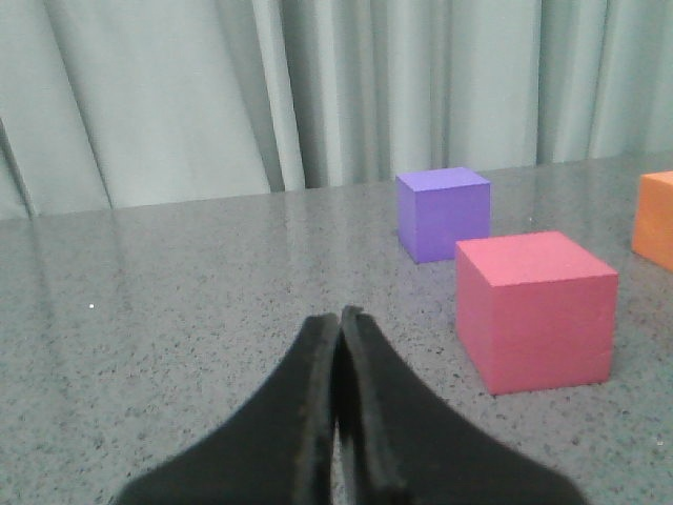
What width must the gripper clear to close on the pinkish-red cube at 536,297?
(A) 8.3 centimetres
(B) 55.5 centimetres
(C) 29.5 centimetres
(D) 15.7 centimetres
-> A
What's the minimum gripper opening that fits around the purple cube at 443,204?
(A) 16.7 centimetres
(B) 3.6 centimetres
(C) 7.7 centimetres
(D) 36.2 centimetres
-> C
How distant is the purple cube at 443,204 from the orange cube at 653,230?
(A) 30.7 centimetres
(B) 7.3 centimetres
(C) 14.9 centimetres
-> C
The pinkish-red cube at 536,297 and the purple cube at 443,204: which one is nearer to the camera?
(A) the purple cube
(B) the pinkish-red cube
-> B
